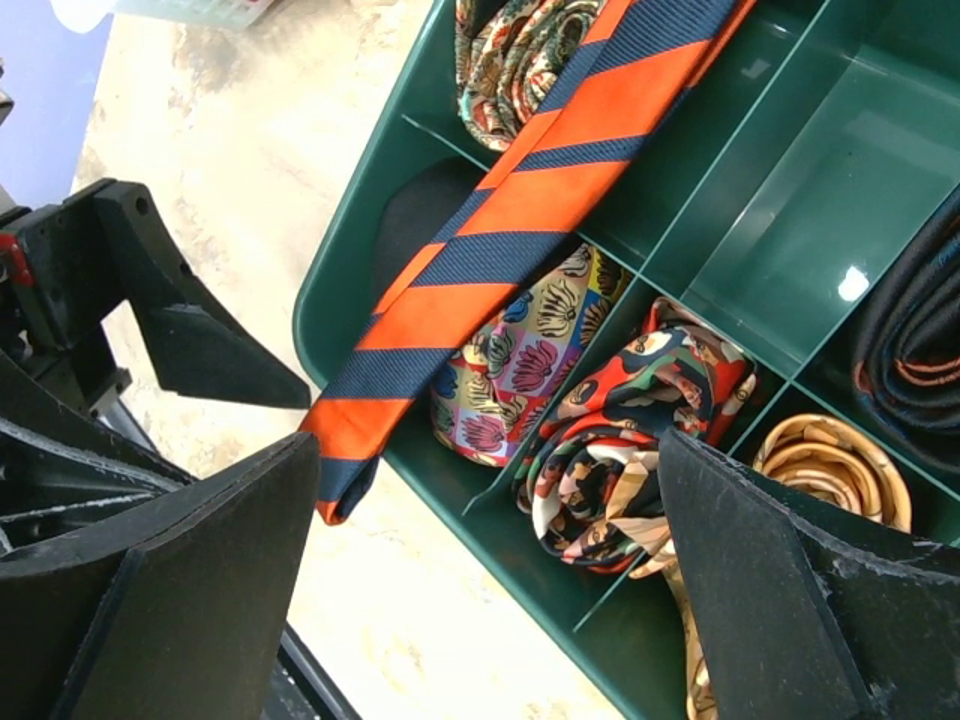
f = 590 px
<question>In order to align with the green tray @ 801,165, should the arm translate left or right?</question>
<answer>Right!</answer>
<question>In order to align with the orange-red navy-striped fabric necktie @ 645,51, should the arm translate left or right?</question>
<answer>Right!</answer>
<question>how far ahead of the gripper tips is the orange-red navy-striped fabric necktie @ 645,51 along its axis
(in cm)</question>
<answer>Estimated 10.0 centimeters.</answer>
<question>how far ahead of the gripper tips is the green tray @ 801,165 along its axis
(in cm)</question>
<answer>Looks like 12.7 centimeters.</answer>
